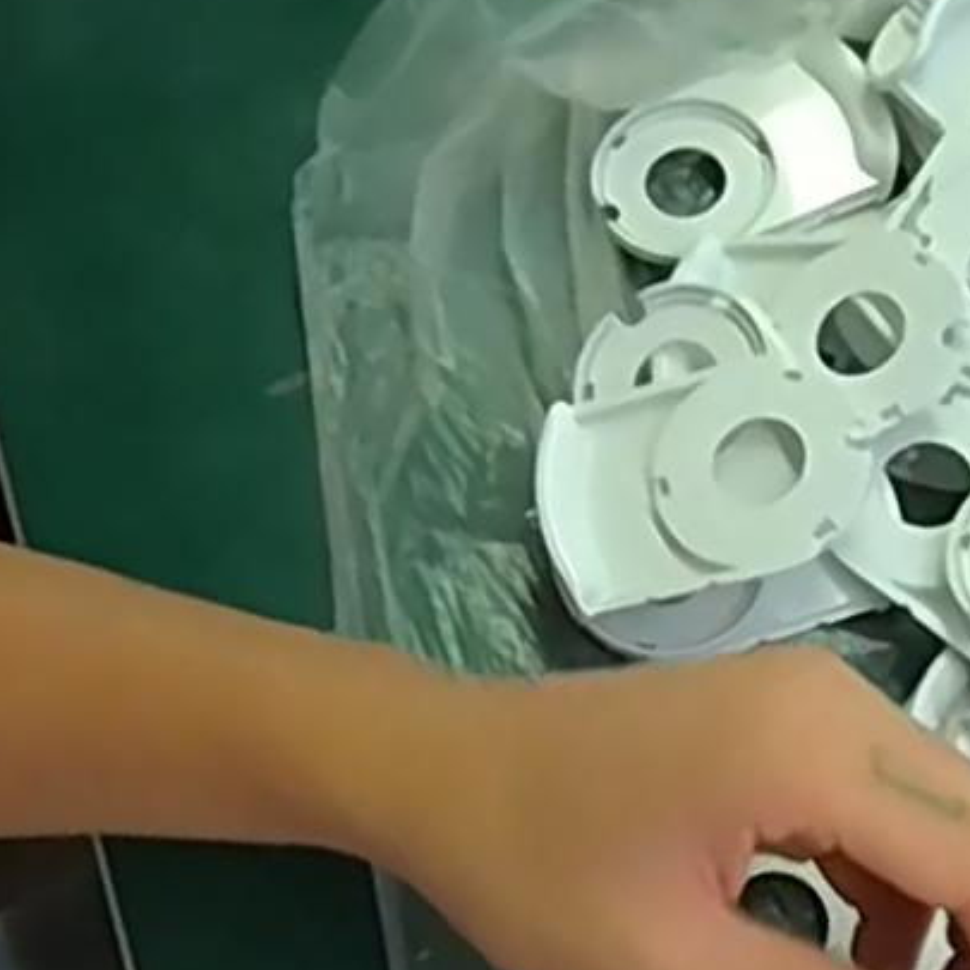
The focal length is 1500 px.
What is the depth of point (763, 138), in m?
0.420
